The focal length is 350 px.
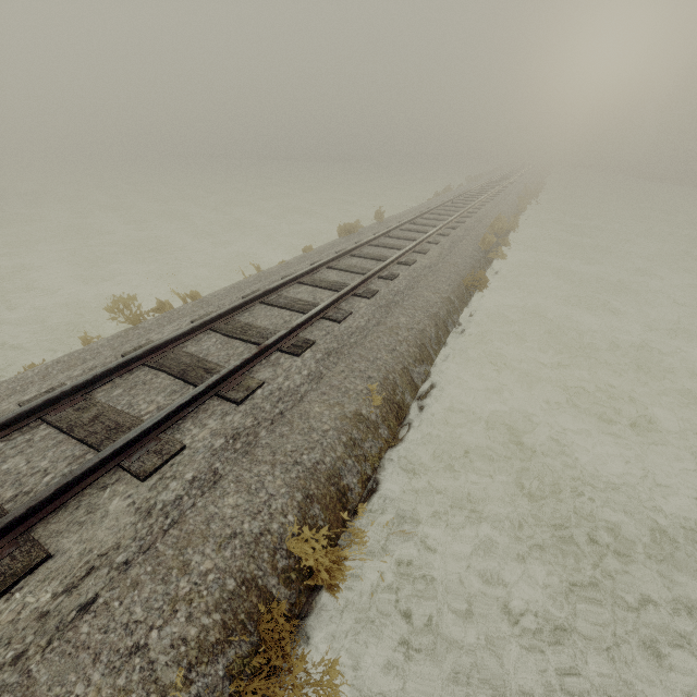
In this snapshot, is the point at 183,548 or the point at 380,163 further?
the point at 380,163

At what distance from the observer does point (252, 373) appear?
538cm

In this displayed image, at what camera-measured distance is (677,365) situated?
820 centimetres

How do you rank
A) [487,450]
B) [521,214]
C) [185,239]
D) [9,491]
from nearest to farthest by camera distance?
[9,491] < [487,450] < [185,239] < [521,214]

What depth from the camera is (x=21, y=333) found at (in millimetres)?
8508

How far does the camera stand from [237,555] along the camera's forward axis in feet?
10.5

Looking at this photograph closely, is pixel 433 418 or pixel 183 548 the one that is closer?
pixel 183 548

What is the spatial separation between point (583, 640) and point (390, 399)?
339 centimetres

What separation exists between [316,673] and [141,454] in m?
2.74

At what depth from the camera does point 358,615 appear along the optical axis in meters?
3.61

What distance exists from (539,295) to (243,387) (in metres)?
10.7

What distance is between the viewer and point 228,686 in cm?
270

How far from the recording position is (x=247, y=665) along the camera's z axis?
2.84 metres

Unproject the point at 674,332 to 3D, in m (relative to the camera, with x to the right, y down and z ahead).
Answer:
(9.02, -0.44, 9.63)

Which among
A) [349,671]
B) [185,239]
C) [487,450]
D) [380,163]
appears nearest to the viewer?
[349,671]

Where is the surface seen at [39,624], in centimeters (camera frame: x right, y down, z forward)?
(-234, 209, 264)

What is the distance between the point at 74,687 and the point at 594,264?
61.4 ft

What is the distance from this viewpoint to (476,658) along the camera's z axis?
3.34 metres

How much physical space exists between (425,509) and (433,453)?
1.07m

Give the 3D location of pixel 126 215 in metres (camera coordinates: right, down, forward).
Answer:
(-13.50, -8.13, 21.23)

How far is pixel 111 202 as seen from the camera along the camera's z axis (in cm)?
2442

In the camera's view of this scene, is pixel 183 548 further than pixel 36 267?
No
